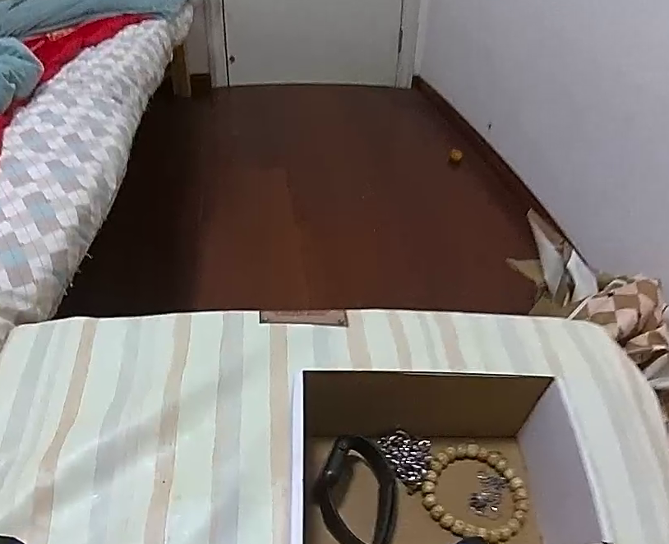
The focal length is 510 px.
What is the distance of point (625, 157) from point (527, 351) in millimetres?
878

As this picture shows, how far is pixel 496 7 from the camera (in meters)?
1.478

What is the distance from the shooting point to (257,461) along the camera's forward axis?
1.015 feet

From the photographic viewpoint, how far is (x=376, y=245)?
50.46 inches

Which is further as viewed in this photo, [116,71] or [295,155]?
[295,155]

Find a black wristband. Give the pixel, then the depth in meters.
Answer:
(357,497), 0.297 meters

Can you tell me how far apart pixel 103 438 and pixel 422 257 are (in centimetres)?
104.3

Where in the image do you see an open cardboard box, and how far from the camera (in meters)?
[566,448], 0.279 meters

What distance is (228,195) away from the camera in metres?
1.409

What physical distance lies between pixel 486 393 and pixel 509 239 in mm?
1168

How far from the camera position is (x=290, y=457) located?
315mm

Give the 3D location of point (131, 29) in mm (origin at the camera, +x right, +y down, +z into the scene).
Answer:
(-518, -716, 1229)

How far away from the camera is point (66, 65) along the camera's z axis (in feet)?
3.117

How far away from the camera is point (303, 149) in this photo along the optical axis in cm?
167.6

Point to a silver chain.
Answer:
(406, 452)

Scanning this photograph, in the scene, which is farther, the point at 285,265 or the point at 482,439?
the point at 285,265

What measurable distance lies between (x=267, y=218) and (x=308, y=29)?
3.981 feet

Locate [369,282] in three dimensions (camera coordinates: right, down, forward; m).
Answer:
(0.080, 0.022, 1.162)

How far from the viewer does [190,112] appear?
6.282 ft

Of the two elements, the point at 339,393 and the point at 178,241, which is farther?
the point at 178,241

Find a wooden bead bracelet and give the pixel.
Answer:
(476, 501)
